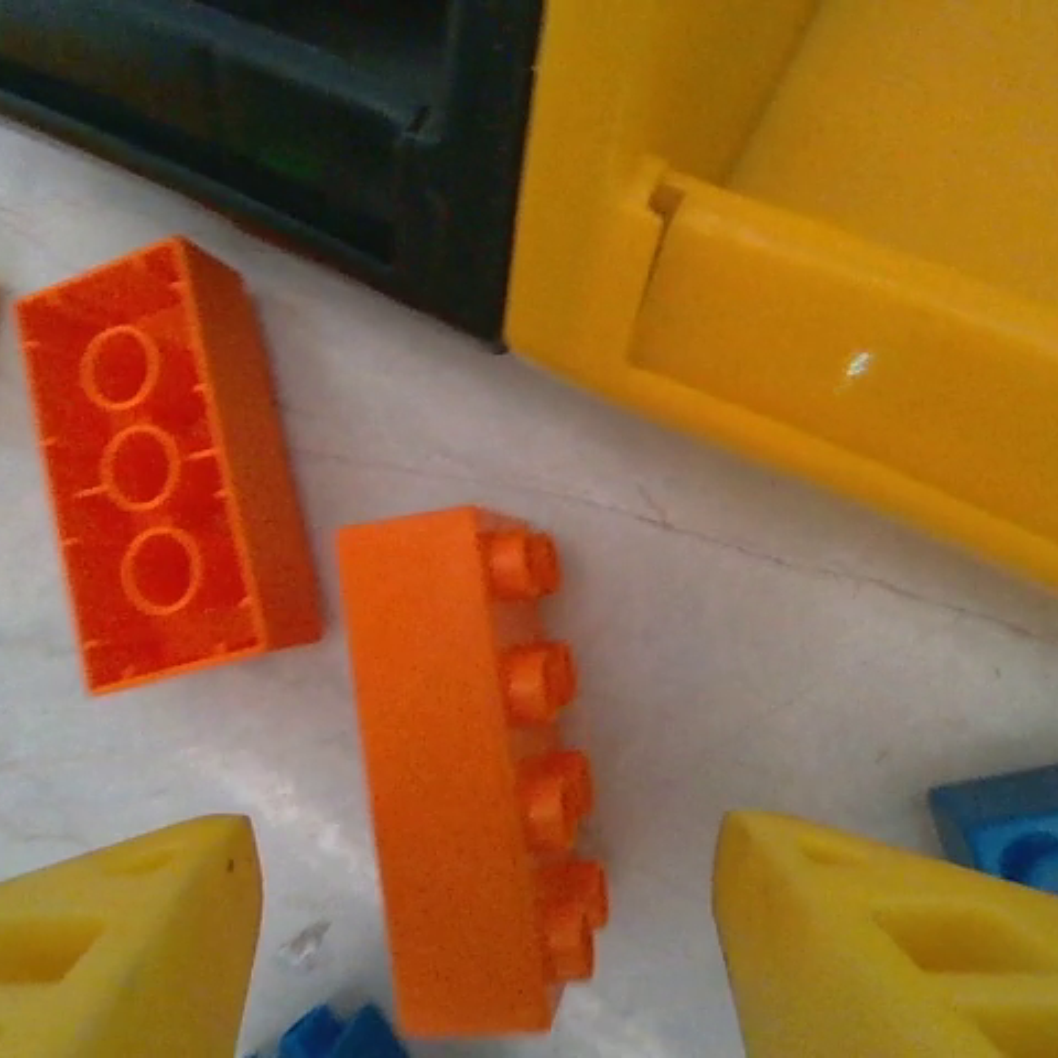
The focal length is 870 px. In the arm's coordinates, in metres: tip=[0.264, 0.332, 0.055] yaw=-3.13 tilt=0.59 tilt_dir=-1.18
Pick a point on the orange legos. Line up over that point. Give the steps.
Orange legos: pixel (459, 761)
Spot straight below the gripper: (506, 832)
Offset right in the picture ~ -0.006 m
Offset up in the picture ~ 0.008 m
Picture right, in the arm's axes = (cos(yaw), sin(yaw)) = (cos(-3.13), sin(-3.13)) = (-1.000, -0.012)
Picture up, in the arm's axes = (-sin(yaw), cos(yaw)) = (0.012, -1.000)
Move = offset right * picture right + offset up * picture up = -0.006 * (-1.000, -0.012) + 0.008 * (0.012, -1.000) = (0.006, -0.008) m
New position = tip + move = (0.264, 0.332) + (0.006, -0.008) = (0.270, 0.324) m
Length of the move = sqrt(0.006**2 + (-0.008)**2) = 0.010 m
Lined up to begin with (within 0.02 m)? 0.010 < 0.02, so yes
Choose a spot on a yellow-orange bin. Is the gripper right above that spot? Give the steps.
Yellow-orange bin: pixel (878, 353)
Spot straight below the gripper: (506, 832)
Offset right in the picture ~ 0.041 m
Offset up in the picture ~ 0.051 m
Picture right, in the arm's axes = (cos(yaw), sin(yaw)) = (cos(-3.13), sin(-3.13)) = (-1.000, -0.012)
Picture up, in the arm's axes = (-sin(yaw), cos(yaw)) = (0.012, -1.000)
Move = offset right * picture right + offset up * picture up = 0.041 * (-1.000, -0.012) + 0.051 * (0.012, -1.000) = (-0.040, -0.051) m
New position = tip + move = (0.264, 0.332) + (-0.040, -0.051) = (0.224, 0.281) m
Length of the move = sqrt((-0.040)**2 + (-0.051)**2) = 0.065 m
Lined up (within 0.02 m)? 0.065 >= 0.02, so no
